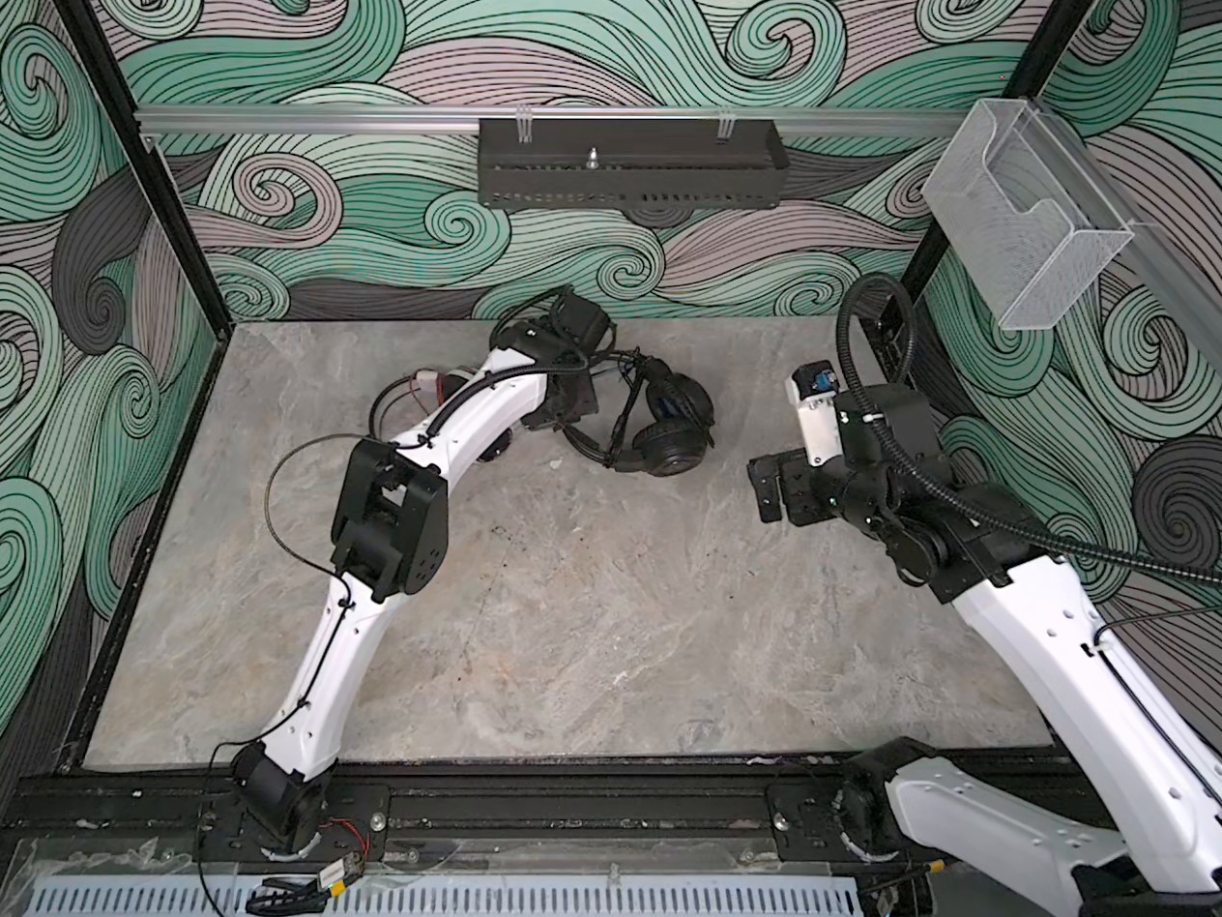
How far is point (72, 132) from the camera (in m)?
0.886
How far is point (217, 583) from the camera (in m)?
0.928
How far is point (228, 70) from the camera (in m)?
0.947
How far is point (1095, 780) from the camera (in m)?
0.429
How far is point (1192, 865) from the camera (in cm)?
37.6
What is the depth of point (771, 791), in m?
0.763
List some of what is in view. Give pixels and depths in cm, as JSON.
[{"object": "black base mounting rail", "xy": [564, 828], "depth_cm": 76.1}, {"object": "white slotted cable duct", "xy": [46, 901], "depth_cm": 70.6}]
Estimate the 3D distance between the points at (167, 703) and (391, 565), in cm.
43.6
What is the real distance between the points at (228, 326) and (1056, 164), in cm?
125.9
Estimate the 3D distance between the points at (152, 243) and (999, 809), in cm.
120.3
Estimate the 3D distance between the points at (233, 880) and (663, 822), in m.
0.451
